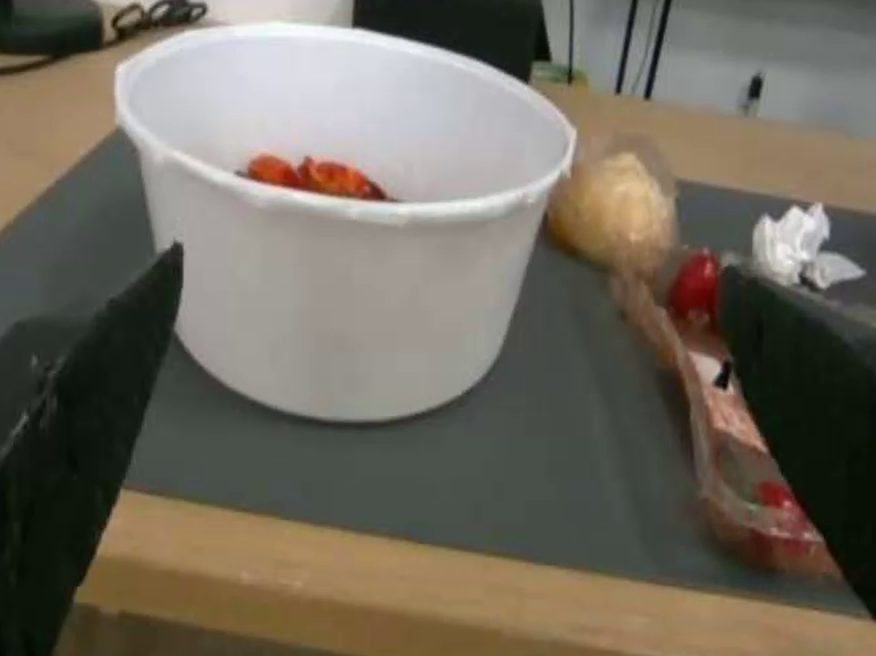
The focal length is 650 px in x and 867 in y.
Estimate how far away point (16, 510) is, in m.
0.075
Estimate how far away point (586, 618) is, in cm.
23.1
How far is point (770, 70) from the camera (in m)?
2.869
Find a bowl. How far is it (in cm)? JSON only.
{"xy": [343, 238], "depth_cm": 23.2}
